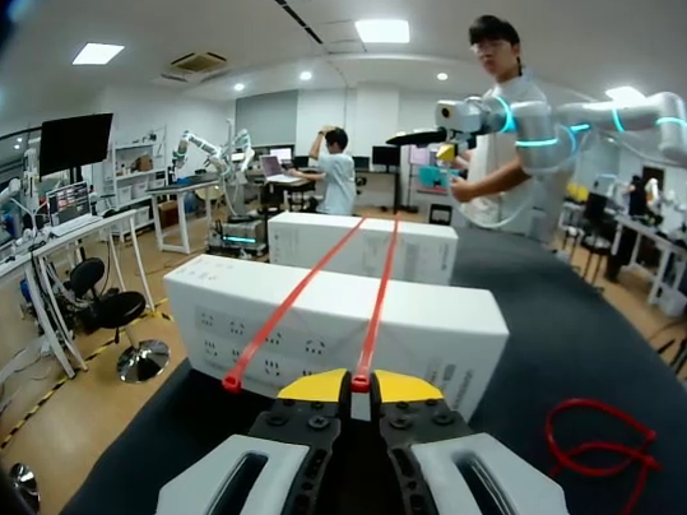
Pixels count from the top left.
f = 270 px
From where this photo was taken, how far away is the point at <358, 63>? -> Roughly 3.34 metres
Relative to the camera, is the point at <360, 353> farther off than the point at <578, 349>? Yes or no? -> No
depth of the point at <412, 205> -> Roughly 5.04 metres
